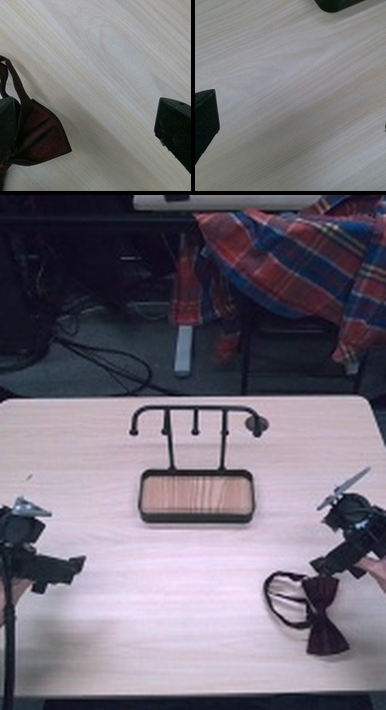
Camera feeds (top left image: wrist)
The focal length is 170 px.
Compute the depth of the surface at 97,61 in camera coordinates. [centimeters]
16.8 cm.

Please report the distance between the lens and the surface at 42,18. [centimeters]
16.0 cm.

Order the surface at 49,119 and the surface at 82,86 by distance to the camera: which is closest?
The surface at 49,119.

Depth estimate for the surface at 69,179, please. [centimeters]
15.9 cm.

Work out how far the surface at 106,142 is from the camera's viewpoint. [centimeters]
16.7 cm.

How far off is the surface at 115,68 from whoever took this picture in centimeters?
17.1 cm.

